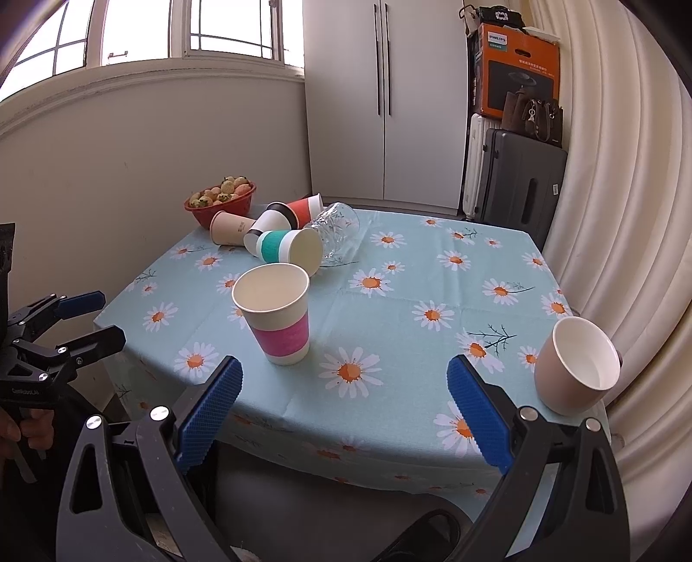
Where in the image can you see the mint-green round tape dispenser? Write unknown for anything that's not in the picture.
unknown
Point to a tan paper cup. Write unknown for anything that's not in the picture.
(229, 227)
Where in the image can you see the green-banded cup? Write unknown for anything that's not in the picture.
(289, 248)
Find the daisy tablecloth. Give the pixel, then the depth in centimeters. Write unknown for anything that's not in the picture.
(411, 276), 39.6 centimeters
